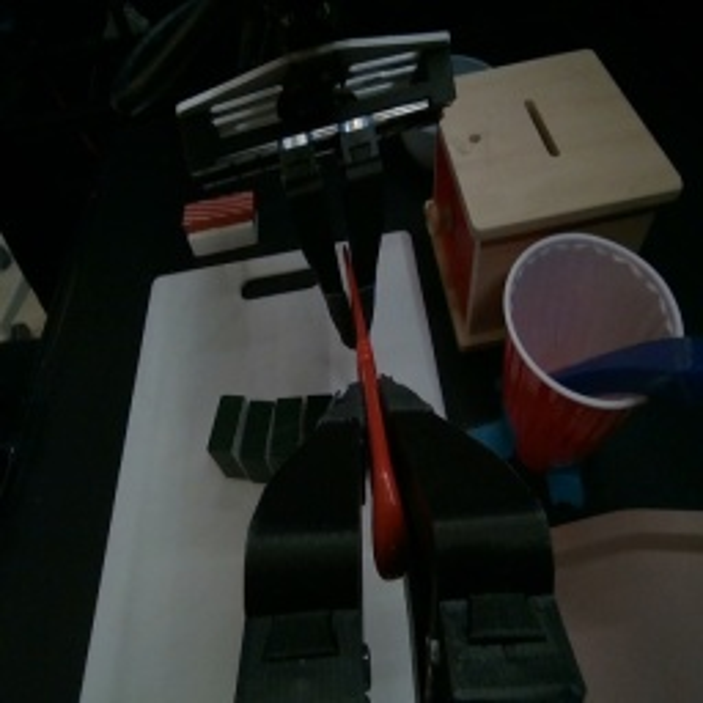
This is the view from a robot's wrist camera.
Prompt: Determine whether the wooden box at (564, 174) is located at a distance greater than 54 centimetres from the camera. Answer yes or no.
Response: No

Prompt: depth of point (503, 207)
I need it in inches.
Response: 12.5 inches

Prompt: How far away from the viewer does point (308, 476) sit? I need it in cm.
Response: 8.6 centimetres

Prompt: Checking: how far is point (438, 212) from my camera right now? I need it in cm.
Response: 40.8 centimetres

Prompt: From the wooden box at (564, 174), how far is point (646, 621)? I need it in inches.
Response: 9.5 inches

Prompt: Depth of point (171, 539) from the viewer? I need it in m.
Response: 0.331 metres

